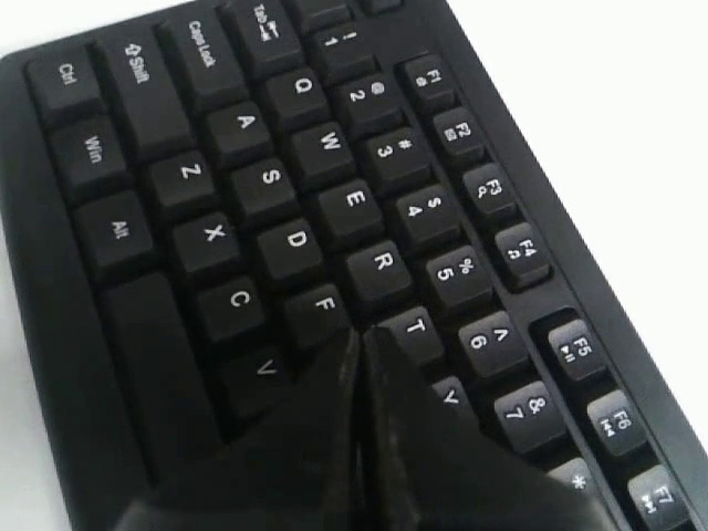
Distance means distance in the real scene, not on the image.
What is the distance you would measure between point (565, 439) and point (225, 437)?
0.265 ft

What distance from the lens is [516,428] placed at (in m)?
0.131

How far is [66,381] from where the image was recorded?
0.131 m

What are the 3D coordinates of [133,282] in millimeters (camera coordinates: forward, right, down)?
(136, -54, 10)

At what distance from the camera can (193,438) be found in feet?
0.411

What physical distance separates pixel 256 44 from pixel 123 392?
10.1cm

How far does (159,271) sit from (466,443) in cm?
9.4

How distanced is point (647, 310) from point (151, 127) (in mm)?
152

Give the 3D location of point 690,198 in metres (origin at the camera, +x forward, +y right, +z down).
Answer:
(0.178, 0.109, -0.015)

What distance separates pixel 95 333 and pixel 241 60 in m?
0.085

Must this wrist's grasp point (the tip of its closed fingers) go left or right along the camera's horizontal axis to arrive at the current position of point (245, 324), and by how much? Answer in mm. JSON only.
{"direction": "left", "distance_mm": 28}

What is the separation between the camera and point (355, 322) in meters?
0.139

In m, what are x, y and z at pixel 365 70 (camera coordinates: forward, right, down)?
(0.161, 0.004, -0.051)

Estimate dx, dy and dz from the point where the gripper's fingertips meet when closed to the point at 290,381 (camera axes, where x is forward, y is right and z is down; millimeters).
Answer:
(11, -17, -1)

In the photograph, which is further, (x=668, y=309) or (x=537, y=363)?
(x=668, y=309)

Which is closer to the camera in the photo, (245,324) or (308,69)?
(245,324)

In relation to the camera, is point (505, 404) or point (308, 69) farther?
point (308, 69)

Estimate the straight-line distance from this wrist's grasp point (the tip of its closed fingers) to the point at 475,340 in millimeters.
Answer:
35

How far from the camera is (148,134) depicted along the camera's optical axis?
0.148 m

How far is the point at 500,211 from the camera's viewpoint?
148 mm

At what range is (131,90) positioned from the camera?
15.1cm

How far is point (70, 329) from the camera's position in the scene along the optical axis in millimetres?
134

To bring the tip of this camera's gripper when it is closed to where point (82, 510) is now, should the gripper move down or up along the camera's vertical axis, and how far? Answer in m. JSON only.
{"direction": "down", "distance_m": 0.026}

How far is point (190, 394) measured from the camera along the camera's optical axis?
12.8 centimetres

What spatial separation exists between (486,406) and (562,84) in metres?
0.114
